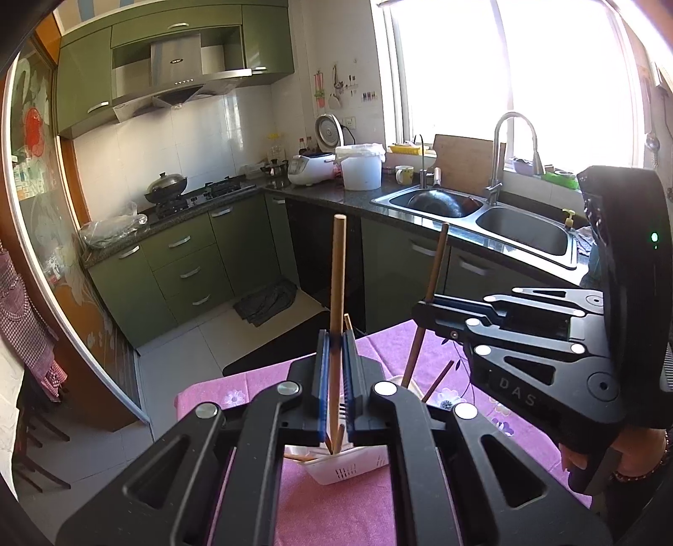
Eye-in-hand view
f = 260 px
Okay, pixel (385, 91) versus the white basket at pixel (349, 468): which one's closer to the camera?
the white basket at pixel (349, 468)
How far is it from pixel (420, 420) over to the white basket at pixel (349, 468)? Use cm.
approximately 25.6 cm
Can you tell if pixel (171, 336) is closer to the camera than pixel (444, 423)? True or false?
false
Based on this photo, what's the distance between pixel (385, 91) and pixel (530, 388)? Use cm.
approximately 162.6 cm
camera to pixel (141, 202) distance pls
Use cm.
approximately 149.6 cm
Tell me how far into the scene pixel (420, 420) sits, measured from the camera. Use cm.
approximately 6.4 cm
